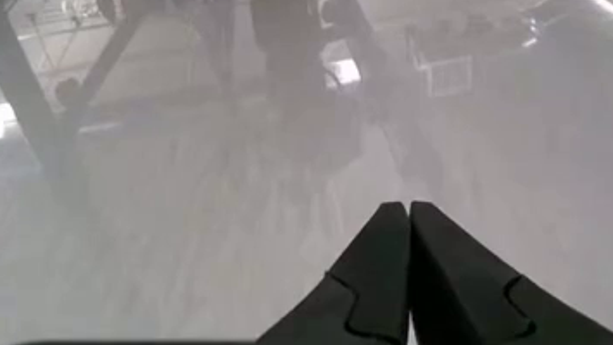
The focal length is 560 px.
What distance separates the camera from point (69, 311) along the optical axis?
0.881 feet

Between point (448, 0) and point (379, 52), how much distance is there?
0.346ft

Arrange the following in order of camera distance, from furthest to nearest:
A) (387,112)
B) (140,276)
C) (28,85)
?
(28,85)
(387,112)
(140,276)

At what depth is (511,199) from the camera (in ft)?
0.910

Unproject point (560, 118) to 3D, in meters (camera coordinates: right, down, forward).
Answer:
(0.153, -0.032, 0.321)

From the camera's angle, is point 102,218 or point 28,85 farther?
point 28,85

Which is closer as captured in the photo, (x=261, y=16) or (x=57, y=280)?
(x=57, y=280)

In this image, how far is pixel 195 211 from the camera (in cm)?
31.0

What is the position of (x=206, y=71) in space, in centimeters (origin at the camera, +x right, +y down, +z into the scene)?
(-7.6, -7.8, 43.4)

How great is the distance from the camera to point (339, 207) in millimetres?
293

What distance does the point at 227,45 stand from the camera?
463mm

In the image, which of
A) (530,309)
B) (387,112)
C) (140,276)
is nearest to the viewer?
(530,309)

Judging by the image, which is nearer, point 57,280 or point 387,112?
point 57,280

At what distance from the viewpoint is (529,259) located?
247 millimetres

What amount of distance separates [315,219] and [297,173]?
41mm

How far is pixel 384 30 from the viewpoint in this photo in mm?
446

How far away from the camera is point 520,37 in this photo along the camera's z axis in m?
0.404

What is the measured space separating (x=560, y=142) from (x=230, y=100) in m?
0.219

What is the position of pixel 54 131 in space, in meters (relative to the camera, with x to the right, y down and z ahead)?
(-0.171, -0.028, 0.395)

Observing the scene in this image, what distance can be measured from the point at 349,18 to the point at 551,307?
0.435 metres

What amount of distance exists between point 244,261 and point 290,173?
0.067m

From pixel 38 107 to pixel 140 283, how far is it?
0.703 feet

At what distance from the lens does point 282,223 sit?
0.292m
